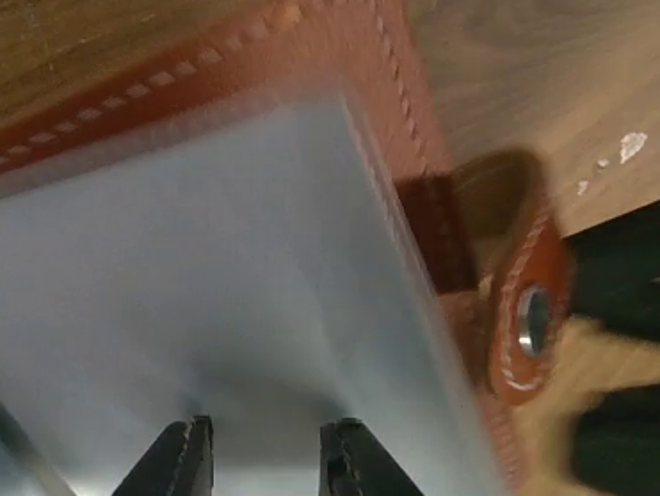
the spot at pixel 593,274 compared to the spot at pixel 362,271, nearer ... The spot at pixel 362,271.
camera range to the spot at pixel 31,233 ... 80 mm.
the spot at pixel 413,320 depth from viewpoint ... 91 mm.
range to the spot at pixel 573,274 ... 123 mm.
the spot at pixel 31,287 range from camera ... 84 mm.
